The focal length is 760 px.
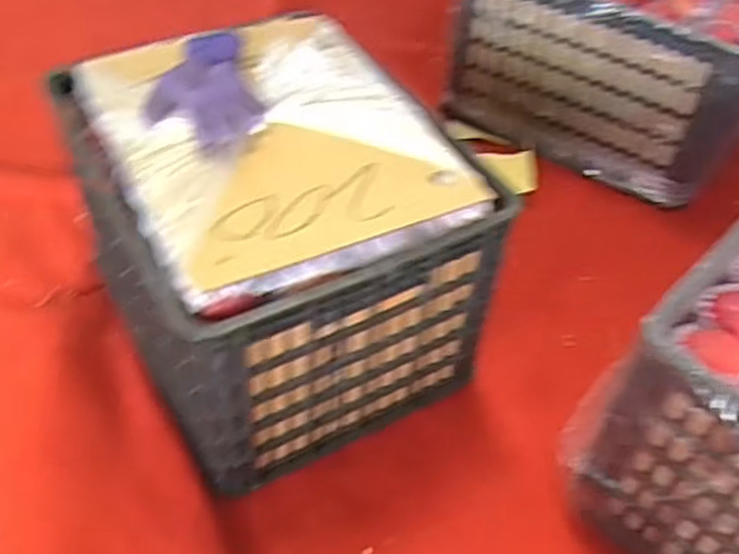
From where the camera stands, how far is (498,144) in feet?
4.632

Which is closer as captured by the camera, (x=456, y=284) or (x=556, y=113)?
(x=456, y=284)

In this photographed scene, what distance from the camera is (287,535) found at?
83.2 centimetres

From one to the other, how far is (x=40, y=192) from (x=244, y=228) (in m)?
0.626

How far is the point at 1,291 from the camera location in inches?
42.31

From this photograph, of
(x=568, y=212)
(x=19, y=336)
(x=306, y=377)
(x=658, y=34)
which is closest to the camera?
(x=306, y=377)

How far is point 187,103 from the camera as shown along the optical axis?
2.758 feet

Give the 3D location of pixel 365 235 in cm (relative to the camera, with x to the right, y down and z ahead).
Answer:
(-0.3, -4.1, 75.3)

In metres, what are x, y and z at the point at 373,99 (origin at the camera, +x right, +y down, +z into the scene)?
(0.004, -0.212, 0.908)

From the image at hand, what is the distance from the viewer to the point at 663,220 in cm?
127.3

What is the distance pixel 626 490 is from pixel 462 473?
0.615 feet

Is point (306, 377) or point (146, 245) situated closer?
point (146, 245)

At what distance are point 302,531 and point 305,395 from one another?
151 mm

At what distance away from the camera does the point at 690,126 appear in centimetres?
121.3

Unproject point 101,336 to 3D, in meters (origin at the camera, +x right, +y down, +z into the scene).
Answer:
(-0.359, 0.079, 1.021)

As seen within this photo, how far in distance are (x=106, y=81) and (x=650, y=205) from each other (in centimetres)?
89.6

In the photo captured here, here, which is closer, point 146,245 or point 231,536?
point 146,245

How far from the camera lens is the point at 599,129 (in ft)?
4.239

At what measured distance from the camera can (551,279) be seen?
117.5 centimetres

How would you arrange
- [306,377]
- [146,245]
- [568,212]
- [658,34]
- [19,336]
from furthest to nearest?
1. [568,212]
2. [658,34]
3. [19,336]
4. [306,377]
5. [146,245]

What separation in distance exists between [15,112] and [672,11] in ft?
3.774

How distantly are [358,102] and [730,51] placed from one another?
57.8 centimetres

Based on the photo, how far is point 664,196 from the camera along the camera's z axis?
1.282m
